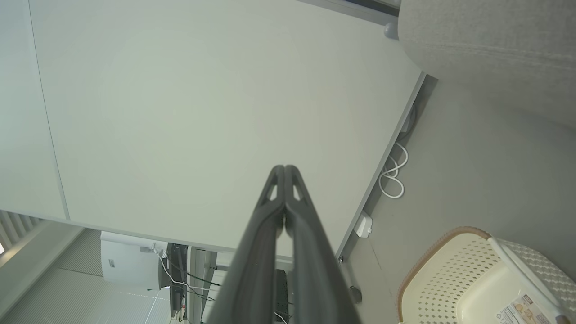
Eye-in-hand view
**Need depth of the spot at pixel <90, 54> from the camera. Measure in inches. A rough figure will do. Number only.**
24

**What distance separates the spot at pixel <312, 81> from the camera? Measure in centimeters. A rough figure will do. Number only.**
67

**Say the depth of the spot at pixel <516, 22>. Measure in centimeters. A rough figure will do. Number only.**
16

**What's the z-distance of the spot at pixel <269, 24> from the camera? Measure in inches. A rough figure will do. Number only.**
24

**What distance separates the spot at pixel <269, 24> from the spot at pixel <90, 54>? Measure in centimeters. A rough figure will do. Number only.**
52

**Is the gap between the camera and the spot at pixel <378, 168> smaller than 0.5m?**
no

